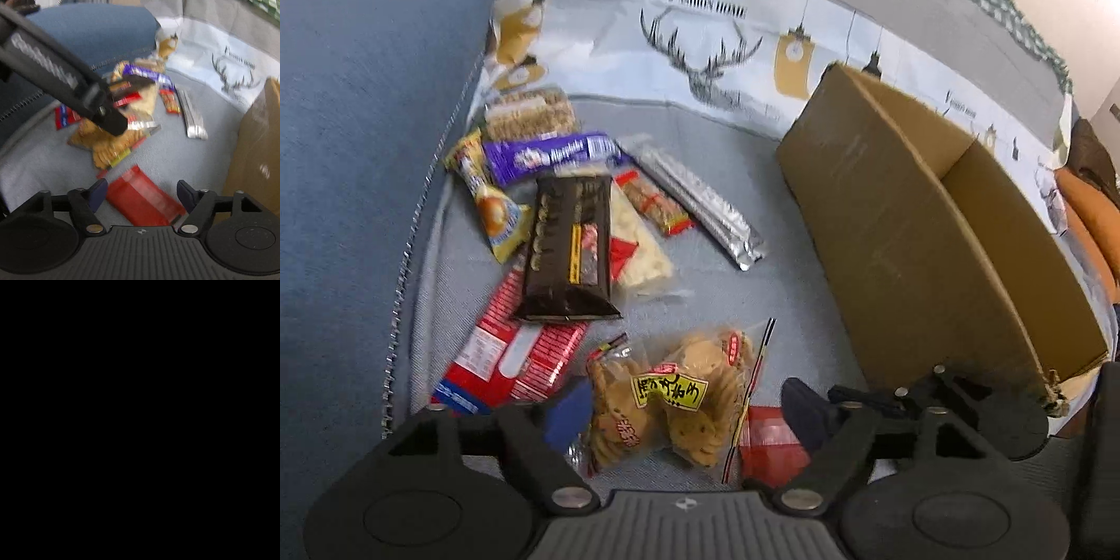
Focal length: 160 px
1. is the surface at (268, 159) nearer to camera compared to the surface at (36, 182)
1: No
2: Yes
2
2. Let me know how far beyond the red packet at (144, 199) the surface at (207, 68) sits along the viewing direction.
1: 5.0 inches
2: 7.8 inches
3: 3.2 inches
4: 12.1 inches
4
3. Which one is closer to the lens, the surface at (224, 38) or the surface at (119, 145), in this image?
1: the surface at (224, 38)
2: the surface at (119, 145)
2
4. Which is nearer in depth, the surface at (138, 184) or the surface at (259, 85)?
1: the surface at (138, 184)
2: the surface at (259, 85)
1
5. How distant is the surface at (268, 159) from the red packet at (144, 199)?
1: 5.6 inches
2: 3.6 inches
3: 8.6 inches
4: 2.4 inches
1
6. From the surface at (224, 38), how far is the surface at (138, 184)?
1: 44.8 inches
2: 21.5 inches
2
